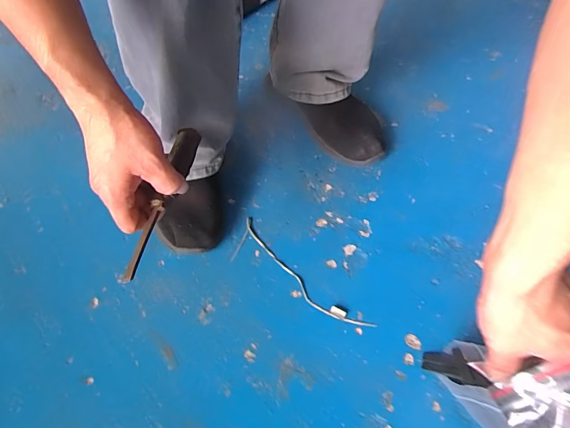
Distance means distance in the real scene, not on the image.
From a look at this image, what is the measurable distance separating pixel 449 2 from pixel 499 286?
37.75 inches

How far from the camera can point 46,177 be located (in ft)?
1.87

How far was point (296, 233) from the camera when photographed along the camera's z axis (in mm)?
536

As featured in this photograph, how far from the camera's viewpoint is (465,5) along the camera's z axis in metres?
1.01

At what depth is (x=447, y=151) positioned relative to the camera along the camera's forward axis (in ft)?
2.15

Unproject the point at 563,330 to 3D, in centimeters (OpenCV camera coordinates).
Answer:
(21.2, 9.0, 31.5)

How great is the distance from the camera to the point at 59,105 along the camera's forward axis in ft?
2.21

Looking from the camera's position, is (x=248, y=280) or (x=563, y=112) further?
(x=248, y=280)

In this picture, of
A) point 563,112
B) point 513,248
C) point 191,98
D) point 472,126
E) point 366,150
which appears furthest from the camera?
point 472,126

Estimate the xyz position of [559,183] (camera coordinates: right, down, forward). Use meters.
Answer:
(0.164, -0.018, 0.247)

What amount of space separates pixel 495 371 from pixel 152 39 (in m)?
0.47

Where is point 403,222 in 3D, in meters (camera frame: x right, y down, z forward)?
(0.167, 0.012, 0.563)

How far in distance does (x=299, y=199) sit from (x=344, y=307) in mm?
176

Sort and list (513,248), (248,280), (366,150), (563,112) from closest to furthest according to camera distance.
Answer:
(563,112) → (513,248) → (248,280) → (366,150)

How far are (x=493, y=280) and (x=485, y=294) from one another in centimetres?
1.9

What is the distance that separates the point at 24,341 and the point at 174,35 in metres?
0.39

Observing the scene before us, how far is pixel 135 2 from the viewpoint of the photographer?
0.36 meters

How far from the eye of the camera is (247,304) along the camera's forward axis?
18.49 inches

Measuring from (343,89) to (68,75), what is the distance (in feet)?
1.41

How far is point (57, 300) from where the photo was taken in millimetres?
451

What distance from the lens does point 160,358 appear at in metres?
0.42

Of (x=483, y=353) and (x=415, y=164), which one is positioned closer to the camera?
(x=483, y=353)

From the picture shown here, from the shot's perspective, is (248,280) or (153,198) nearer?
(153,198)
